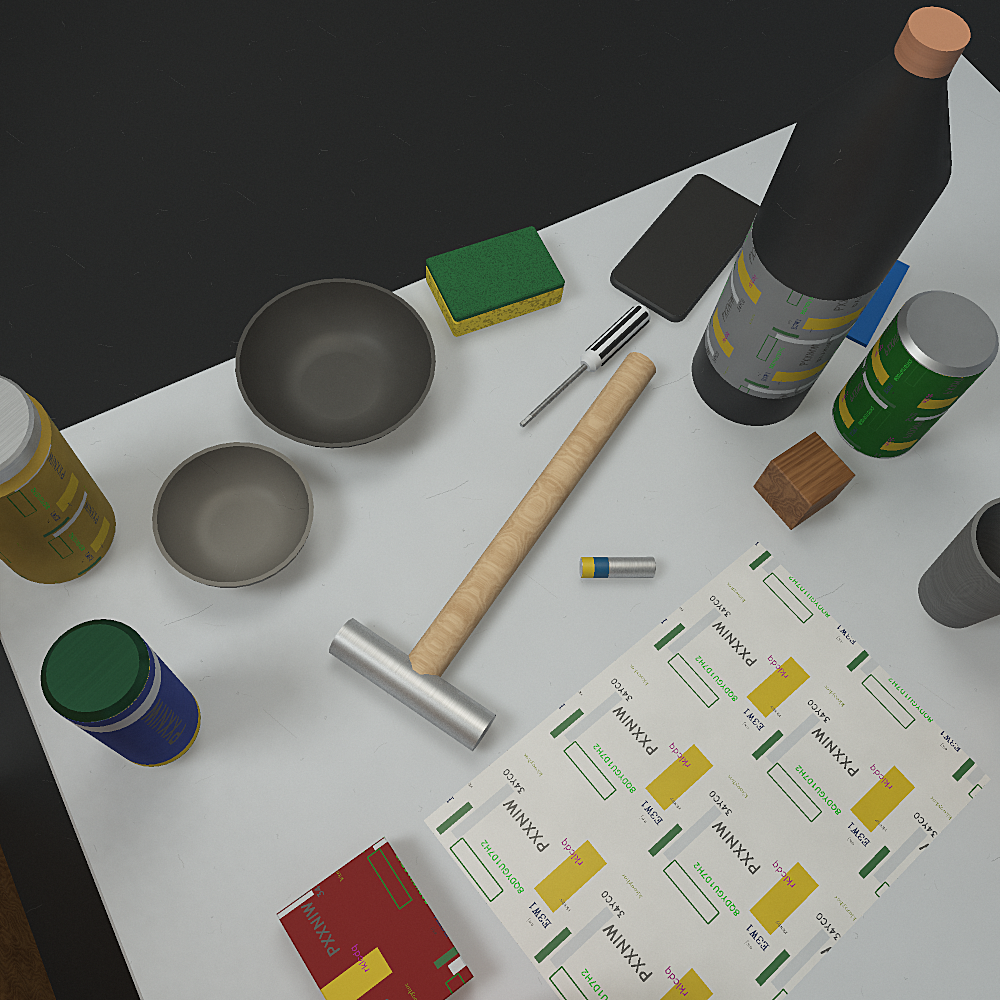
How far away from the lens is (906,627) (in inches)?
26.70

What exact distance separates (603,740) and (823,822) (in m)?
0.145

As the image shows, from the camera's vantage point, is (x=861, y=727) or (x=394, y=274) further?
(x=394, y=274)

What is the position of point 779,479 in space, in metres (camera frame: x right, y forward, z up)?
(0.192, 0.681, 0.014)

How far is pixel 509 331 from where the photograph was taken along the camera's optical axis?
758 mm

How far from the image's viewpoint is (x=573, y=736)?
2.073 ft

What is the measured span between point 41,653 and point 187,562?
0.106 m

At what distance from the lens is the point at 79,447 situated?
0.694 m

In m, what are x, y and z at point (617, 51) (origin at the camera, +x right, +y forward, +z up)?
(0.213, 1.796, 0.811)

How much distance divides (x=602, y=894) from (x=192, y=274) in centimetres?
122.8

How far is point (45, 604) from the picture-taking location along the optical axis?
645mm

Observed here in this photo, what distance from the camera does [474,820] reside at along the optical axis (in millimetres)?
606

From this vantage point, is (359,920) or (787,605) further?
(787,605)

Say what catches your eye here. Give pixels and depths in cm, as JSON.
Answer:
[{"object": "screwdriver", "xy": [601, 350], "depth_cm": 73.7}, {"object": "bowl", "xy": [335, 363], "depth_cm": 73.1}]

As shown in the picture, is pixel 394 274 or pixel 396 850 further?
pixel 394 274

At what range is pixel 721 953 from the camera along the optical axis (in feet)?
1.916

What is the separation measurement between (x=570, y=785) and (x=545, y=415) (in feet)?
0.867

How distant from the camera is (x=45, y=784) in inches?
47.46
